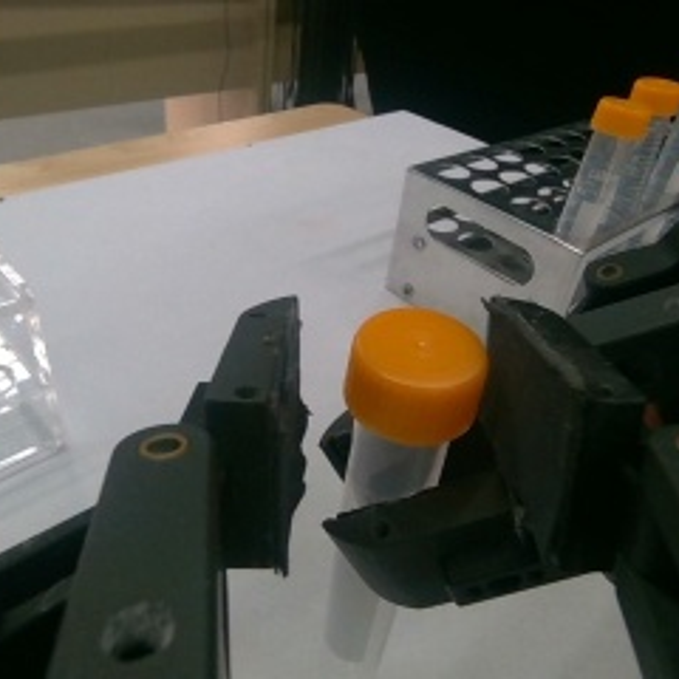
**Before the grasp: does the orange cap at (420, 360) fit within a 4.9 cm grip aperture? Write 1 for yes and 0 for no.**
1

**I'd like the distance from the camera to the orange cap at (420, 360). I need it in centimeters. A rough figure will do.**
Approx. 9 cm

